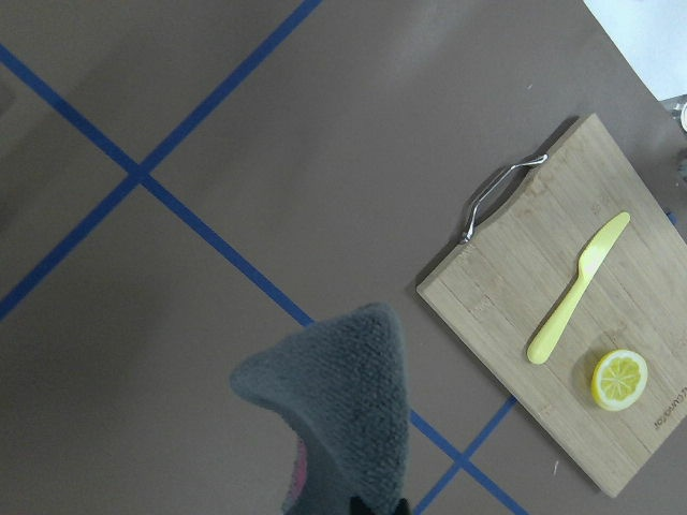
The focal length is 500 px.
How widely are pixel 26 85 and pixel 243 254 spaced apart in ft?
0.654

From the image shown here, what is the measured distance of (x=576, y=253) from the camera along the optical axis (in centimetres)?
48.2

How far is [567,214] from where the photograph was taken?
1.558ft

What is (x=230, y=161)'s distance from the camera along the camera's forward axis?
0.405 m

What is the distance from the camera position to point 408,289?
45.7cm

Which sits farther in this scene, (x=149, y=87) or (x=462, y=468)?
(x=462, y=468)

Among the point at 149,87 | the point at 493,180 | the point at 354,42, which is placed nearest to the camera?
the point at 149,87

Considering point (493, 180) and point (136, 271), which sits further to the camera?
point (493, 180)

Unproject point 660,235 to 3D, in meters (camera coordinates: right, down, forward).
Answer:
(0.322, -0.025, 0.506)

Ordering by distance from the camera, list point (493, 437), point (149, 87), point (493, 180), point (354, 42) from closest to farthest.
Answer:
point (149, 87)
point (354, 42)
point (493, 180)
point (493, 437)

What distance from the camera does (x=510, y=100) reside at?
46.2 centimetres

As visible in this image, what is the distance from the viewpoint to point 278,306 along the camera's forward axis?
42.8cm

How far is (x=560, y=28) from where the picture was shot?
18.40 inches

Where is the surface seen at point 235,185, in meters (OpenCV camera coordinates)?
(-0.088, -0.062, 0.408)

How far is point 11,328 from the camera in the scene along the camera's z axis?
14.84 inches

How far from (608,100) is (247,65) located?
1.142 feet

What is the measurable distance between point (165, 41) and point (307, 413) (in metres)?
0.340

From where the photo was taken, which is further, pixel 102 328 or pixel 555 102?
pixel 555 102

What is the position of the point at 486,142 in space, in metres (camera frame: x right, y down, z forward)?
(0.132, -0.109, 0.461)

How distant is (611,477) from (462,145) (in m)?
0.384

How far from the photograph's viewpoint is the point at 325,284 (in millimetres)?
436

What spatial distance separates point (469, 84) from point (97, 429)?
432 millimetres

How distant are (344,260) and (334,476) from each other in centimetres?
30.1
